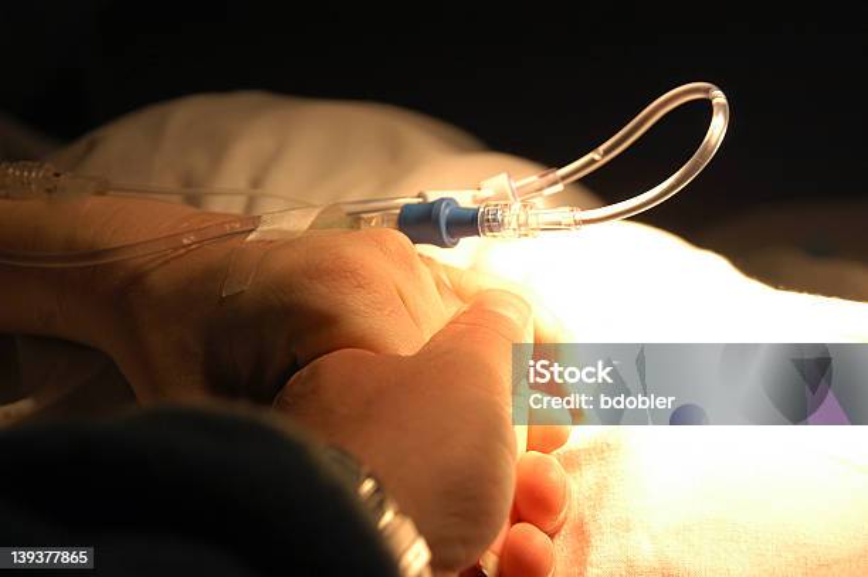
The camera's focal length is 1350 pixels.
Prompt: need width of the blue iv connector @ <438, 223>
Measure in centimeters.
Response: 1.6 cm

Prompt: How long is the blue iv connector @ <438, 223> in reality in centimeters?
Response: 2.7 cm

Prompt: I want to know how far the blue iv connector @ <438, 223> is from the camera.
[1] 77.1 cm
[2] 45.3 cm
Response: [2] 45.3 cm

Prompt: Could you estimate how far the clear plastic iv tube @ <620, 145> is from the camera?
[1] 10.8 cm
[2] 22.9 cm
[3] 48.5 cm
Response: [3] 48.5 cm

